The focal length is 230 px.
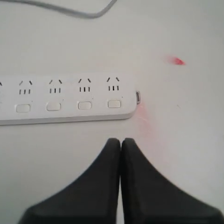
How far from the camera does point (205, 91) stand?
0.356 metres

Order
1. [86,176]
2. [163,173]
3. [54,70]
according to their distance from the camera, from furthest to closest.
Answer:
[54,70], [163,173], [86,176]

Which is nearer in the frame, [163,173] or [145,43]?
[163,173]

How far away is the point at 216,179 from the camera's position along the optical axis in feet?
1.023

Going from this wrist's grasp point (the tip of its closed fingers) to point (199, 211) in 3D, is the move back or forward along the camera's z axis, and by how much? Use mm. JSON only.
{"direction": "back", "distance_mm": 66}

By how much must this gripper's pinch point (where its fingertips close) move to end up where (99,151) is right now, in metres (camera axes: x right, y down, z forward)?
(-0.022, 0.026, 0.199)

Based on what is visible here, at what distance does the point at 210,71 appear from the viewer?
369mm

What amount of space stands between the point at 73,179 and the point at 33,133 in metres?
0.085

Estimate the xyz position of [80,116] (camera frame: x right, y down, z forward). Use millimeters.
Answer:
(-43, 5, 320)

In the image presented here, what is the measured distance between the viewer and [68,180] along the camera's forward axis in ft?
1.006

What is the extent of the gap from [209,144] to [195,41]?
0.177 metres

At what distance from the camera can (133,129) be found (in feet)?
1.088

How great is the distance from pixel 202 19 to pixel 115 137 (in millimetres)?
267

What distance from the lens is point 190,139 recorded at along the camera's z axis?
0.329 m

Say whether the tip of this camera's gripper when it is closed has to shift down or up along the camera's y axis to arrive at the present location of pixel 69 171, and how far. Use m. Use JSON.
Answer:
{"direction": "down", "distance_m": 0.050}

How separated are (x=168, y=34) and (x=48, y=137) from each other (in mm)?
262

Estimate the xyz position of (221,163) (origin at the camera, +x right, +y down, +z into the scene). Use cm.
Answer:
(15.1, 7.1, 31.9)

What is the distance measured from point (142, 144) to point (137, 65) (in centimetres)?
13.0

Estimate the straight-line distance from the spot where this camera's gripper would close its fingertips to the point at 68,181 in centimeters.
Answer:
20.4

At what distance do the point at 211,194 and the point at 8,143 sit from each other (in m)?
0.278

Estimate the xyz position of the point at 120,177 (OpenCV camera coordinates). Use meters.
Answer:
(0.004, 0.031, 0.109)

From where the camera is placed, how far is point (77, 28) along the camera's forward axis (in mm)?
395

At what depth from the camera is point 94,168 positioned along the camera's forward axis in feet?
0.281

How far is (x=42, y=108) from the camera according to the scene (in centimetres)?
32.6

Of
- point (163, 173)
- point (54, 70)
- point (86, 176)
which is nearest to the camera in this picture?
point (86, 176)

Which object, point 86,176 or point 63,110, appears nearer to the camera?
point 86,176

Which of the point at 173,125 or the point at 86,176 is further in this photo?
the point at 173,125
